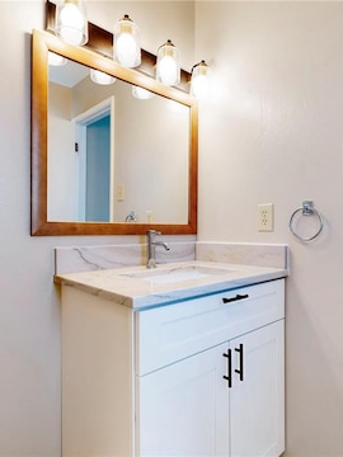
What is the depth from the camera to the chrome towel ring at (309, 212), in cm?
122.8
